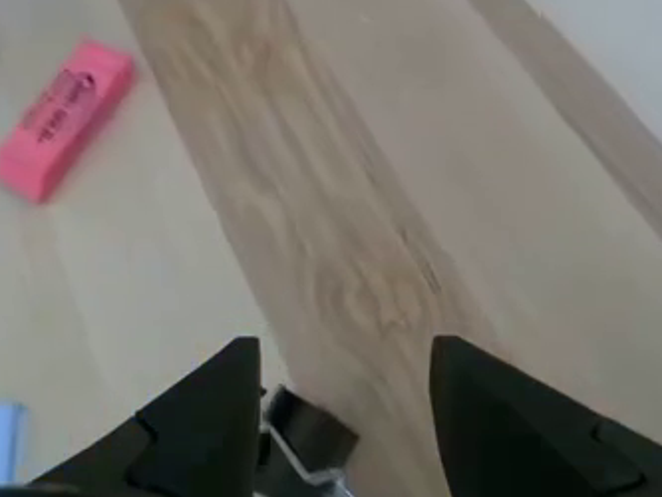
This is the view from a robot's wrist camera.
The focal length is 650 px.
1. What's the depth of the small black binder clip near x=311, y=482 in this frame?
0.130 m.
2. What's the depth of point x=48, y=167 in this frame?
0.175 m.
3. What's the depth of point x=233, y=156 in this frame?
0.175 m.
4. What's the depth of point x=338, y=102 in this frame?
0.177 m.
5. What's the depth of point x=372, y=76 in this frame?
0.179 m.
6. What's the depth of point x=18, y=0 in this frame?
0.211 m.
